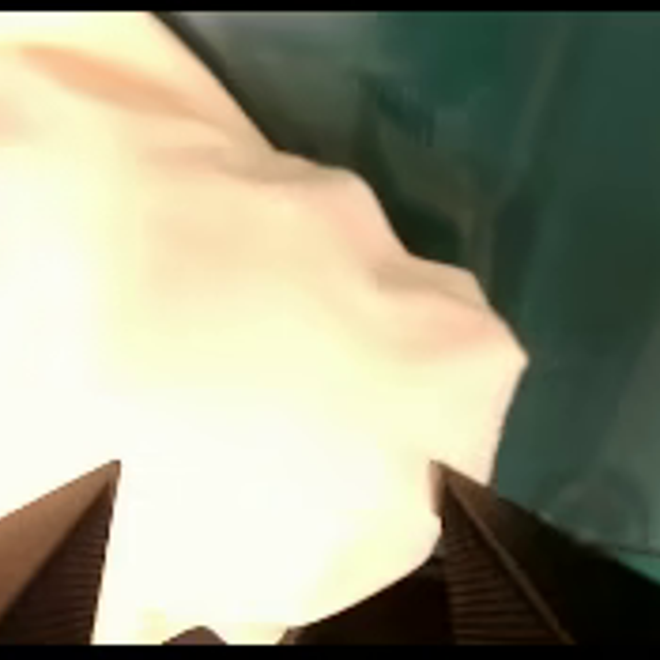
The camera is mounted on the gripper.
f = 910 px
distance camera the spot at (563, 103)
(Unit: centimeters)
23.5 centimeters.

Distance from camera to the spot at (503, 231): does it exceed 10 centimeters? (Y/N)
Y.

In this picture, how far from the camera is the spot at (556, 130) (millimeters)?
239 millimeters.

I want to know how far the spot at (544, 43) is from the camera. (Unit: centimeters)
22.9 centimeters.

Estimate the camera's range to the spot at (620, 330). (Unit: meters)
0.266 meters.

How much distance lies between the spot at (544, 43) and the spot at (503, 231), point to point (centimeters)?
5.1 centimeters.

